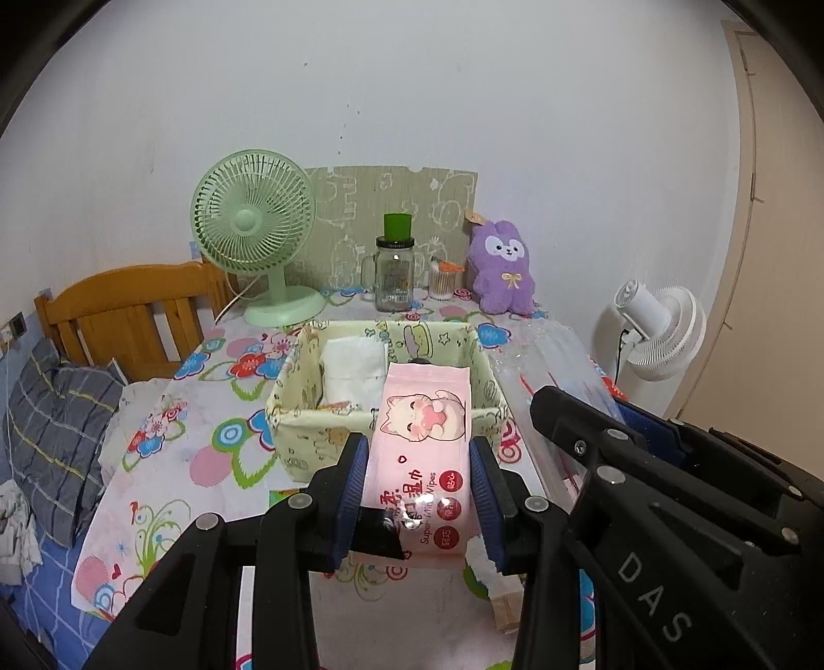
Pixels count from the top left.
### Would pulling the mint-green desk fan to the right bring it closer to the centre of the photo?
yes

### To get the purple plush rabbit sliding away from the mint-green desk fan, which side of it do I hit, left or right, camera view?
left

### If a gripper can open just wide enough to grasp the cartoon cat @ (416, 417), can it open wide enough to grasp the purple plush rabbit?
no

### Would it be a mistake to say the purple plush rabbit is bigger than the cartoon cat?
no

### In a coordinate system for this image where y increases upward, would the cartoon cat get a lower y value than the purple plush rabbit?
yes

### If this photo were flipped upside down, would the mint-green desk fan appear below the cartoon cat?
yes

